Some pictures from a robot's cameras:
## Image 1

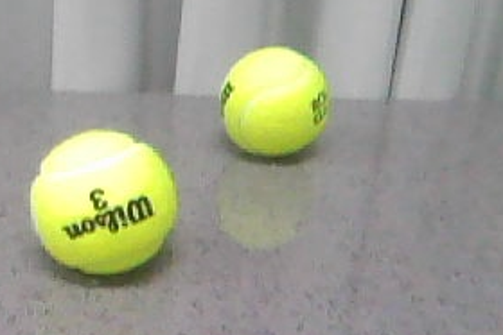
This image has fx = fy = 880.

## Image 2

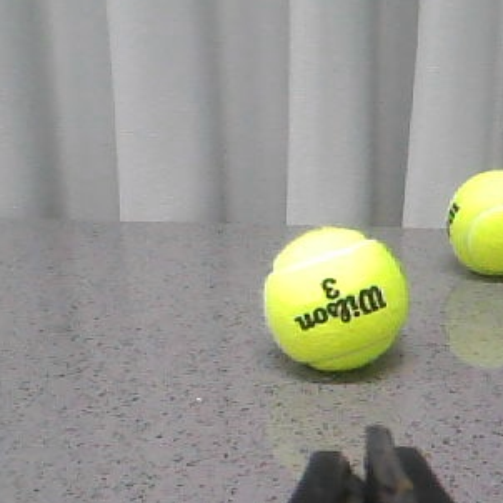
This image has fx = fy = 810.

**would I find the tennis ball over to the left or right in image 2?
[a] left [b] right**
[b]

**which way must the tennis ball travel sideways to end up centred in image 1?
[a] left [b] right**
[b]

